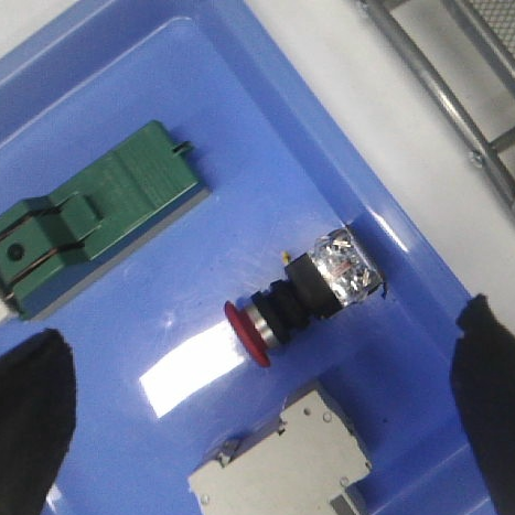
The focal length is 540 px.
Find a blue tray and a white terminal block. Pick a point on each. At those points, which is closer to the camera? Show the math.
Blue tray: at (239, 132), depth ≈ 30.4 cm
White terminal block: at (282, 469), depth ≈ 24.7 cm
Compare the depths: 24.7 < 30.4
Closer to the camera: white terminal block
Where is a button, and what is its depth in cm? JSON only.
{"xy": [300, 298], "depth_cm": 26.3}
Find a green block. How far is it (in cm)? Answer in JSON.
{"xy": [86, 226], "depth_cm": 27.5}
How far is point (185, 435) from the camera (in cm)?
29.0
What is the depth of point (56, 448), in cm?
9.5
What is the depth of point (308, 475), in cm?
24.6
